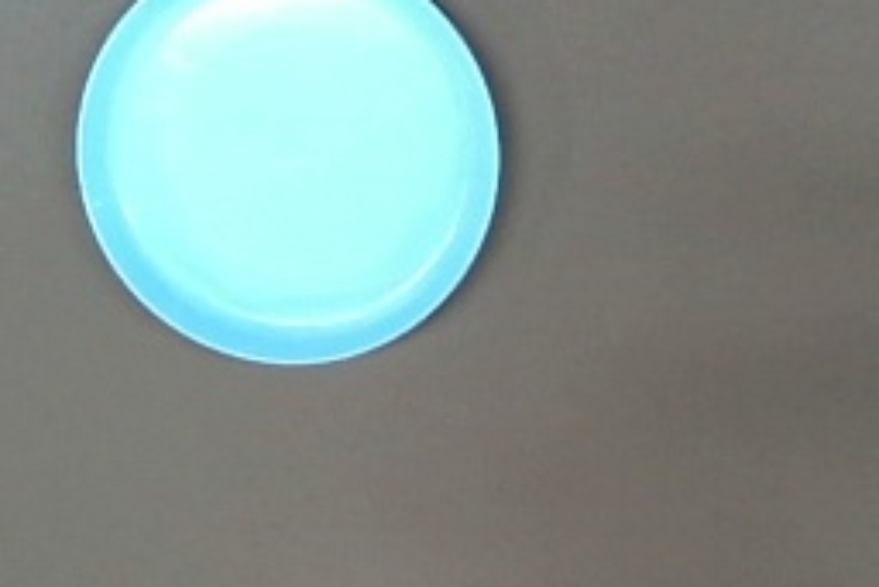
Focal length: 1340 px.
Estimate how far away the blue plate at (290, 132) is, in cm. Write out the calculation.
Real size ≈ 18.6 cm
Edges: (137, 3), (438, 304)
Size in the image = √((438 - 137)² + (304 - 3)²) = 426 px
Distance = focal length × real size / size in the image = 1340 × 18.6 / 426 = 58.5 cm
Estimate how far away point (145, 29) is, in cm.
58.2
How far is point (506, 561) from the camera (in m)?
0.634
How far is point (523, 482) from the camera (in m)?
0.627
